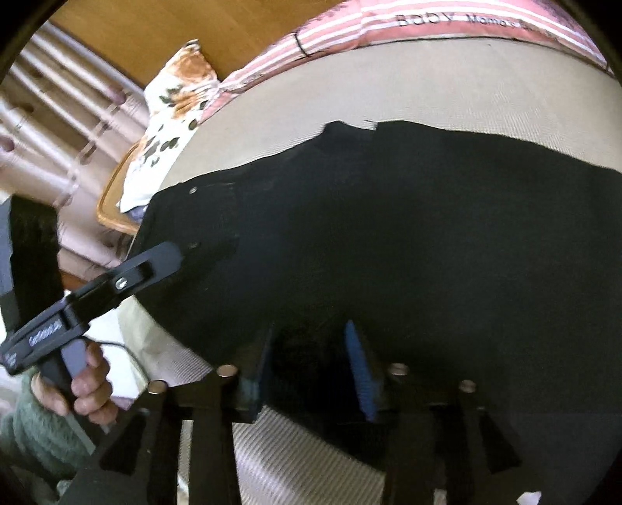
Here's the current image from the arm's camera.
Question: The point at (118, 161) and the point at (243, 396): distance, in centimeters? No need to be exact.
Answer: 116 centimeters.

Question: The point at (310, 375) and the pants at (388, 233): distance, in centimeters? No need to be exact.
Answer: 9 centimeters.

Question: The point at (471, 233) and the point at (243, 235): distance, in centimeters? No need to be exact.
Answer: 17 centimeters.

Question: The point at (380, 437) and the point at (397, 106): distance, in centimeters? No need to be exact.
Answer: 27 centimeters.

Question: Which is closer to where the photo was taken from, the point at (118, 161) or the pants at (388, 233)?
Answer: The pants at (388, 233).

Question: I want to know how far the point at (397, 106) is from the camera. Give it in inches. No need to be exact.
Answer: 7 inches.

